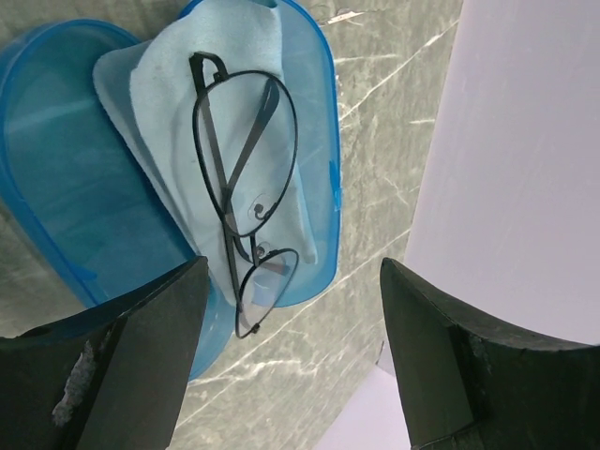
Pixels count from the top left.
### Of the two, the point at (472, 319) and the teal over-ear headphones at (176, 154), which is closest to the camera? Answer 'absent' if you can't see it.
absent

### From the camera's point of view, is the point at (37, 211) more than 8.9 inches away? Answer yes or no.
No.

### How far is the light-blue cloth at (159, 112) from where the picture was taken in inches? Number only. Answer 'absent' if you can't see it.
4.5

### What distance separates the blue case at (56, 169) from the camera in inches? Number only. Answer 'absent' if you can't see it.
4.5

